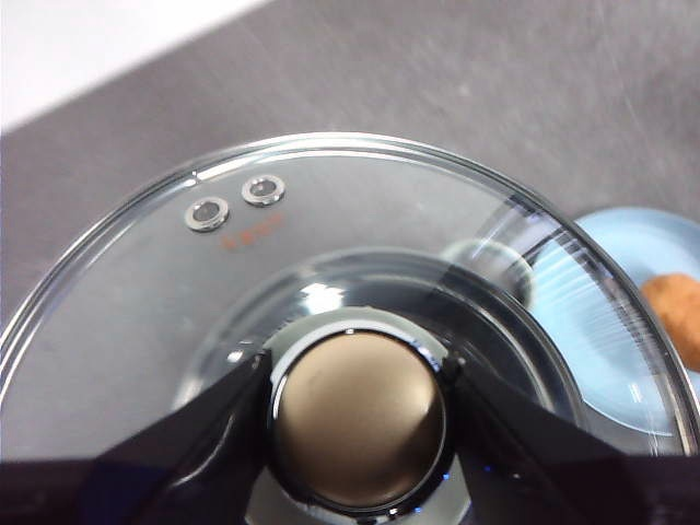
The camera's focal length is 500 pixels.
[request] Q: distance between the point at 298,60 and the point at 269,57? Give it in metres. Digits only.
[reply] 0.038
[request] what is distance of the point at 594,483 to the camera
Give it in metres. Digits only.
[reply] 0.063
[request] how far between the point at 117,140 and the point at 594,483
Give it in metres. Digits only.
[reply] 0.625
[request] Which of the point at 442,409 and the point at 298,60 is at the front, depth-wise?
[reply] point at 442,409
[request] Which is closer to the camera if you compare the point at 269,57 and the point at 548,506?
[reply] point at 548,506
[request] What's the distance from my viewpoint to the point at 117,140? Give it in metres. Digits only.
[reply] 0.579
